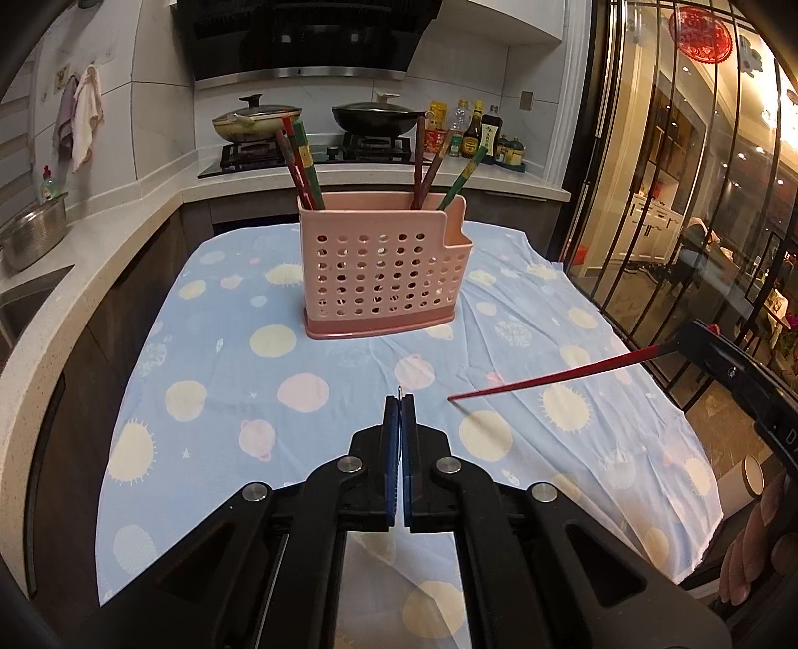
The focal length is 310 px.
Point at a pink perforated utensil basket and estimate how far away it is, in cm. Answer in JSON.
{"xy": [383, 264], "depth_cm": 29.7}
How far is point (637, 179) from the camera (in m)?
1.959
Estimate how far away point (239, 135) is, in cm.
74.2
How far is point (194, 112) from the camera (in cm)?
83.8
